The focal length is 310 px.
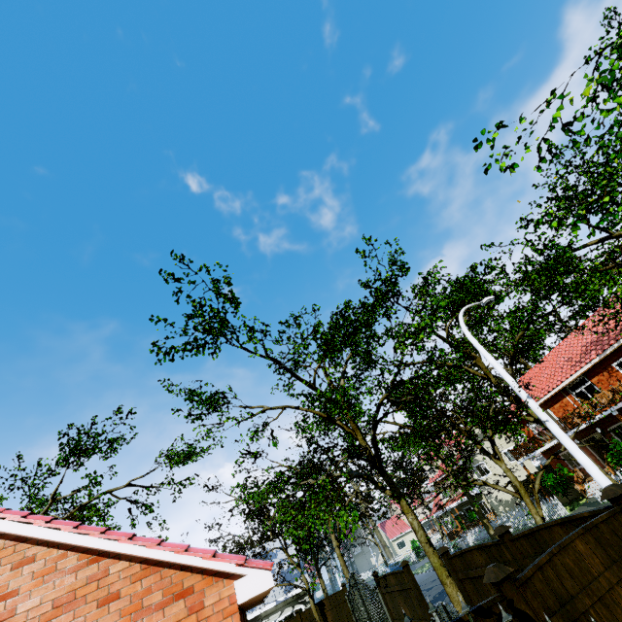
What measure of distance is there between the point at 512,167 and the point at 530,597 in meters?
6.21

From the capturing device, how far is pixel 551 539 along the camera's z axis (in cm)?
578

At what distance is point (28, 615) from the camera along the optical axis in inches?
188

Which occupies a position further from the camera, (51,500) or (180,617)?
(51,500)

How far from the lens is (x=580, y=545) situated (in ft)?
13.6

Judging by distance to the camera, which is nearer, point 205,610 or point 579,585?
point 579,585

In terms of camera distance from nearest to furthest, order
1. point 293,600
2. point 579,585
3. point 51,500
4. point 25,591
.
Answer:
point 579,585, point 25,591, point 51,500, point 293,600

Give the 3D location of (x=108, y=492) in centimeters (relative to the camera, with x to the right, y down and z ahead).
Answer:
(-1237, 1106, 1898)

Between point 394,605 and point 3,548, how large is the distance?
1381 centimetres

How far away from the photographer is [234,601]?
5207 mm

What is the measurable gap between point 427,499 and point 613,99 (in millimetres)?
79486

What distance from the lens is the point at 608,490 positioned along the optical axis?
4684 millimetres

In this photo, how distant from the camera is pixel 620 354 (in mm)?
21125

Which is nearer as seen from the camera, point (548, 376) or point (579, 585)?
point (579, 585)

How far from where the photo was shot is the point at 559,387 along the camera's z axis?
2458cm

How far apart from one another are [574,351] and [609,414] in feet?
16.6

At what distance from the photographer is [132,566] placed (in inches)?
210

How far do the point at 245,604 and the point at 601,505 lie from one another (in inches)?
919

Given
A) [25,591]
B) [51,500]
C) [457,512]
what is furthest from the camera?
[457,512]

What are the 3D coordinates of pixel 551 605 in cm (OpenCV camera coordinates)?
(283, 347, 366)

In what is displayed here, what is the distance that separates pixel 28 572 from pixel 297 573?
66.5 feet

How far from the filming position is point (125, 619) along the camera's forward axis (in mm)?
4891

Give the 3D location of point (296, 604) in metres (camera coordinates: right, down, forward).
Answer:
(-0.87, 18.06, 19.11)
